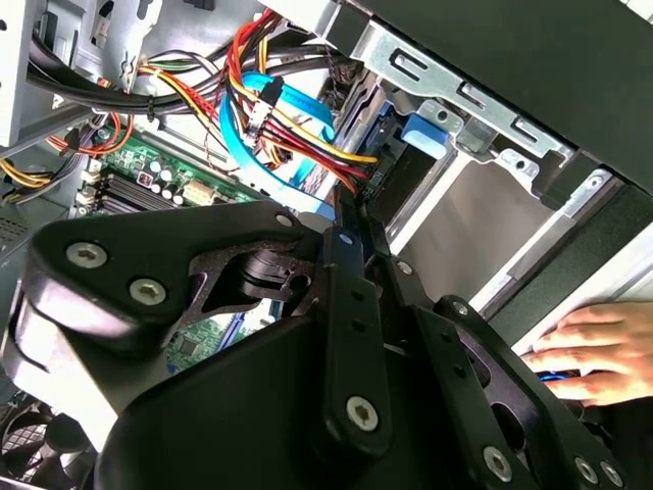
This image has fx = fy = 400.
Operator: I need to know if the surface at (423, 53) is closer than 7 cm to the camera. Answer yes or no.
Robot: no
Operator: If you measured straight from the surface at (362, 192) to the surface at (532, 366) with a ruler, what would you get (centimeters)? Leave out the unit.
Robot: 33.6
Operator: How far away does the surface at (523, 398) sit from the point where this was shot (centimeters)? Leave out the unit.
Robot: 9.7
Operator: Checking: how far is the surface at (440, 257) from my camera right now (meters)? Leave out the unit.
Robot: 0.266
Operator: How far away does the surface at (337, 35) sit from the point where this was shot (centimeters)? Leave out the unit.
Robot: 12.2
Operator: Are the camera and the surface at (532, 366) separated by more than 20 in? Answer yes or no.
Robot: no
